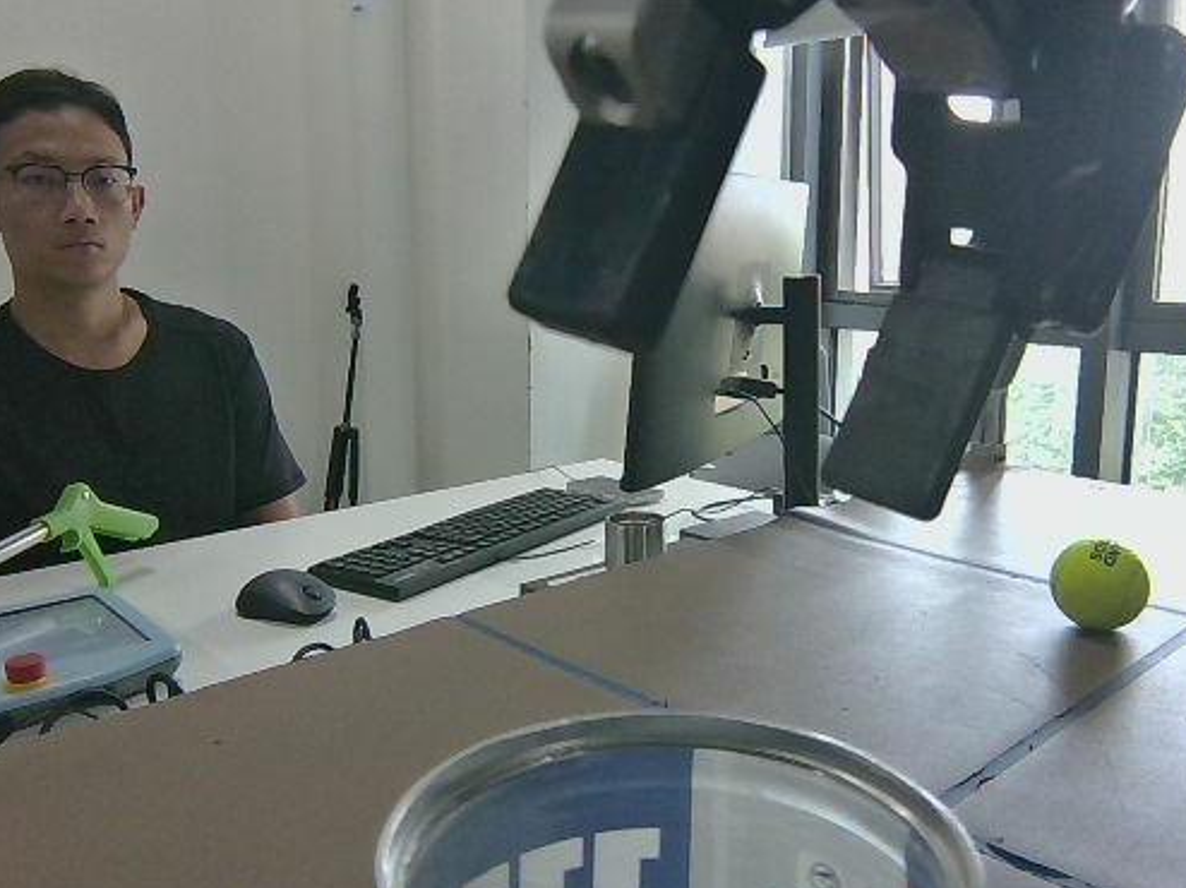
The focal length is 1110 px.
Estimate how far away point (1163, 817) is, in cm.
55.4
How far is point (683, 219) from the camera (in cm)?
14.9
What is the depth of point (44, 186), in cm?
130.4
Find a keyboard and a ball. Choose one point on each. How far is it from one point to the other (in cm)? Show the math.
Keyboard: pixel (414, 562), depth ≈ 124.7 cm
Ball: pixel (1098, 574), depth ≈ 79.0 cm
Offset across the image ≈ 58.0 cm
Depth offset = 124.7 − 79.0 = 45.7 cm
Straight-line distance = √(offset across the image² + depth offset²) = √(58.0² + 45.7²) = 73.8 cm
